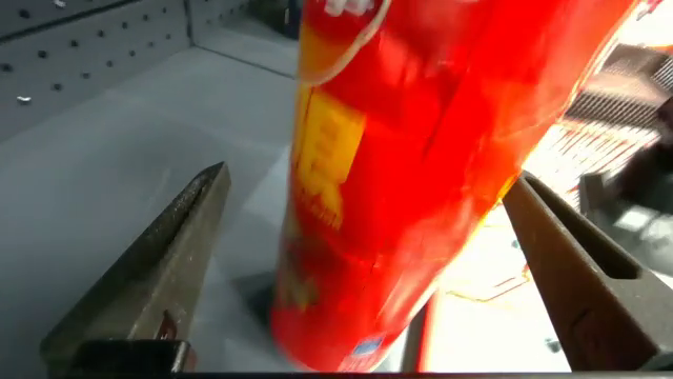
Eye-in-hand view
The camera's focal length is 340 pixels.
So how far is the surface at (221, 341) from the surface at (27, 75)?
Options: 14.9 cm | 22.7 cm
22.7 cm
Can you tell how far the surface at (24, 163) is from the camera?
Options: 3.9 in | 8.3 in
8.3 in
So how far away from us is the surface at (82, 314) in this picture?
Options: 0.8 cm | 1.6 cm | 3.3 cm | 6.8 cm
6.8 cm
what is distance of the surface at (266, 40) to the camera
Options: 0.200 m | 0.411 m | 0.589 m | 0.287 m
0.411 m
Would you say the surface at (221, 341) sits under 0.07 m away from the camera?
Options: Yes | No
No
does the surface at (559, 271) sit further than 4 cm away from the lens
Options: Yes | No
Yes
